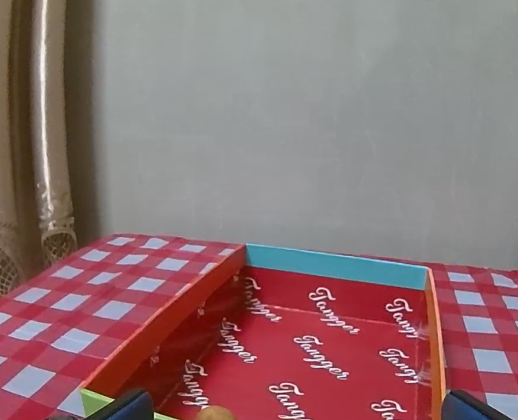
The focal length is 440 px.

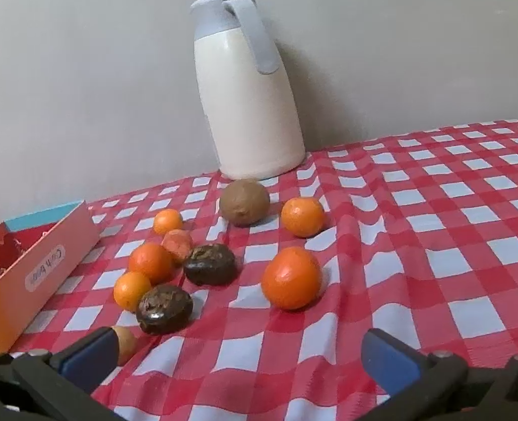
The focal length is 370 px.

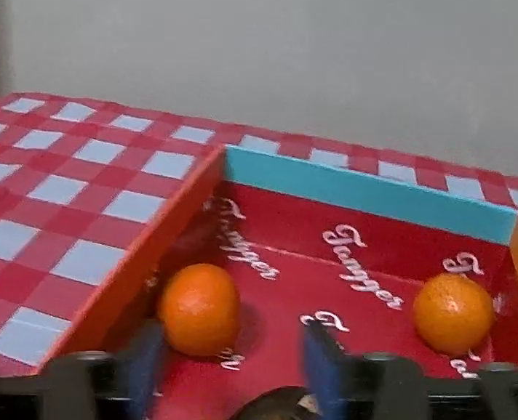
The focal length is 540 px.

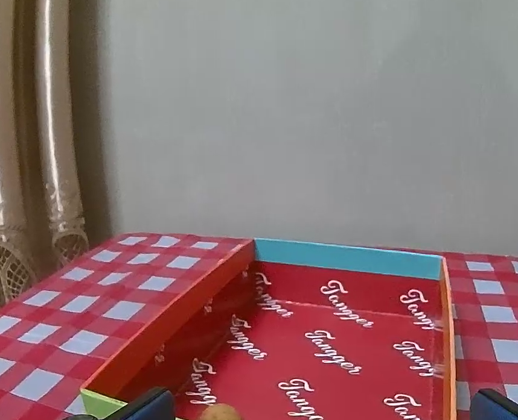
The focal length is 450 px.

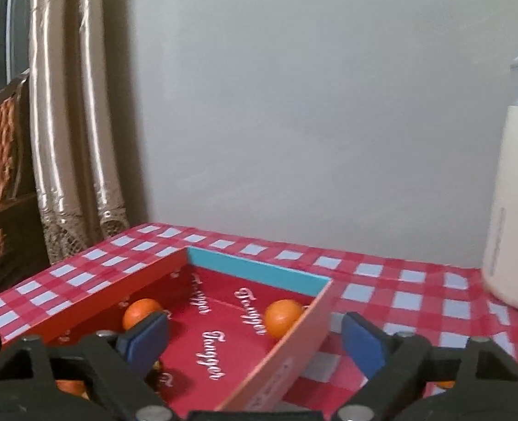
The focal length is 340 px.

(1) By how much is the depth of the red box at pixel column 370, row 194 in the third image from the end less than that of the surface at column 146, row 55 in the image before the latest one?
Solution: 34.5cm
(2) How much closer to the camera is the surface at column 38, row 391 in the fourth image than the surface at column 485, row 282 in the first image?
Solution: 18.3cm
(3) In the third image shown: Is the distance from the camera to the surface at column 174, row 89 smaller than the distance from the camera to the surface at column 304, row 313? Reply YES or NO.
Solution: NO
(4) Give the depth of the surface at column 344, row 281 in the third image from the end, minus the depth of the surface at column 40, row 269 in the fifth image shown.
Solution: -42.0cm
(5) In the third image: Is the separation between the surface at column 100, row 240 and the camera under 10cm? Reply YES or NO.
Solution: NO
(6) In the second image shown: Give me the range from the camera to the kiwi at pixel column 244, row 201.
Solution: approximately 36.4cm
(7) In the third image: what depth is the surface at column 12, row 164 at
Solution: approximately 35.6cm
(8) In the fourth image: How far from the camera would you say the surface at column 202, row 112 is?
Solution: approximately 61.2cm
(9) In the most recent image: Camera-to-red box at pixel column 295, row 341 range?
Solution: approximately 21.3cm
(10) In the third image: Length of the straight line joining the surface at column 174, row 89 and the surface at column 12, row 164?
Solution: approximately 19.7cm
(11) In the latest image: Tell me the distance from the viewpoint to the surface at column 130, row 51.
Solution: approximately 61.3cm
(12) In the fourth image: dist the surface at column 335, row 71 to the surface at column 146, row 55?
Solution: approximately 27.3cm
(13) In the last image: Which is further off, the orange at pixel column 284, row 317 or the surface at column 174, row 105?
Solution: the surface at column 174, row 105
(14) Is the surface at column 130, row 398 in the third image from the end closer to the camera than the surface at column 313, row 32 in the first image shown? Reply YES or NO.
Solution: YES
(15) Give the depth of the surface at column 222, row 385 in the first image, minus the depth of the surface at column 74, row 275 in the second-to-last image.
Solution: -20.6cm
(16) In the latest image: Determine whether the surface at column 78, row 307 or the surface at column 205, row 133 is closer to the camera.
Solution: the surface at column 78, row 307
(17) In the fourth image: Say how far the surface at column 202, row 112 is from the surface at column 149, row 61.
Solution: approximately 11.5cm
